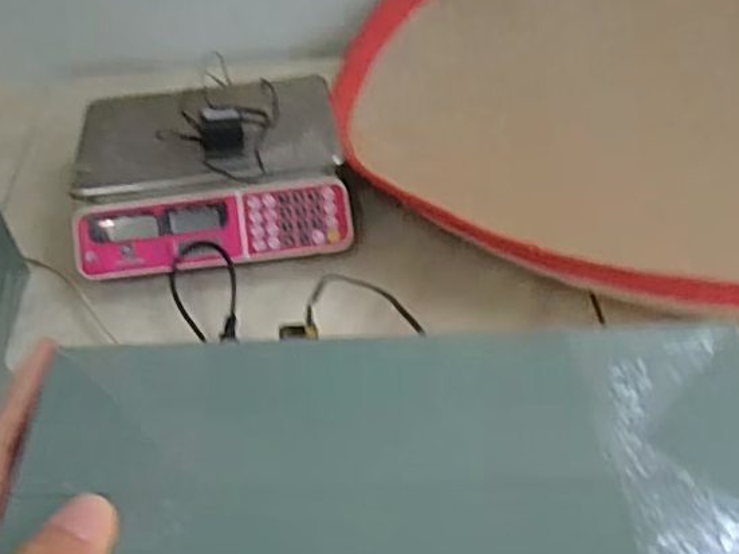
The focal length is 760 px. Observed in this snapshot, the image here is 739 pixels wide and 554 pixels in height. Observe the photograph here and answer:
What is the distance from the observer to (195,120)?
101.1 centimetres

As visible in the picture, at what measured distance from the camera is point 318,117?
104.2 cm

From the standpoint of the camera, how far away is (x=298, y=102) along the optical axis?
3.508 ft

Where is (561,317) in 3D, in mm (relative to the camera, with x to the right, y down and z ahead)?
(222, 48, 911)

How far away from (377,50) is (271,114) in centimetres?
23.9

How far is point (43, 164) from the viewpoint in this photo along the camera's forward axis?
3.942 feet

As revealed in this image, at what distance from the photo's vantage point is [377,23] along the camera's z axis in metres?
1.226

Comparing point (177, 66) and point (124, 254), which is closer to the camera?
point (124, 254)

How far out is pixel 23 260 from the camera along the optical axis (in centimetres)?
97.7

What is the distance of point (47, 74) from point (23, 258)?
57.8 centimetres

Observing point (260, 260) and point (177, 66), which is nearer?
point (260, 260)

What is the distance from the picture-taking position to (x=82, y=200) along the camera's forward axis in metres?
0.932

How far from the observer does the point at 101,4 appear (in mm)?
1459

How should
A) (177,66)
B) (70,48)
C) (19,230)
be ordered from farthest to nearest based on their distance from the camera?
(177,66), (70,48), (19,230)

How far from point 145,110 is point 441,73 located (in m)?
0.467

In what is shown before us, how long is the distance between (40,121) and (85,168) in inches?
16.45

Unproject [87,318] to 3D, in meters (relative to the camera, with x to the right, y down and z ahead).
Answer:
(-0.351, 0.051, 0.928)

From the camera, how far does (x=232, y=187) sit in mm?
955

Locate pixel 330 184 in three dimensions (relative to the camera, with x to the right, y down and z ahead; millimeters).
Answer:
(-50, -115, 964)

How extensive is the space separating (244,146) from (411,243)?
0.825ft

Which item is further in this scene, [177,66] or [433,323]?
[177,66]

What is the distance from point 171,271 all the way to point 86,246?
0.359 ft

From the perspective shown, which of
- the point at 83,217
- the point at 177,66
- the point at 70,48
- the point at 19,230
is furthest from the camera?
the point at 177,66
